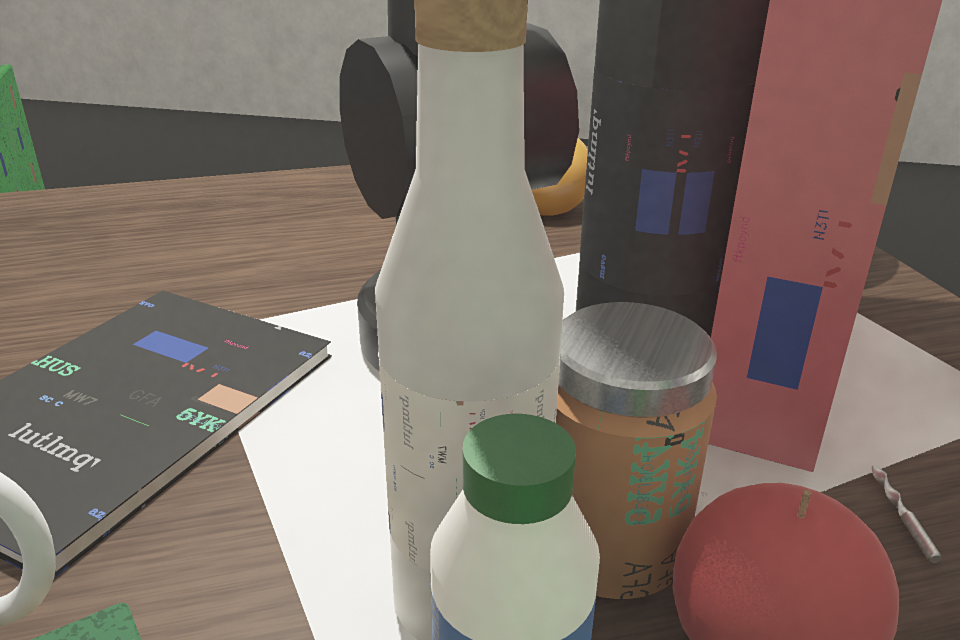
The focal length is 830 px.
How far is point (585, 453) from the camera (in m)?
0.294
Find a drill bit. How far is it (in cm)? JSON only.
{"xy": [908, 518], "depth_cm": 36.4}
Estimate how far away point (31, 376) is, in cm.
44.4
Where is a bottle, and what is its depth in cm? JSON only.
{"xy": [515, 540], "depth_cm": 21.5}
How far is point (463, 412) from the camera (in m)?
0.251
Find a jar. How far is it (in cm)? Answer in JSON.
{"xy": [636, 434], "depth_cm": 28.3}
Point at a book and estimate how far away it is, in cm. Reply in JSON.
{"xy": [137, 411], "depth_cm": 41.8}
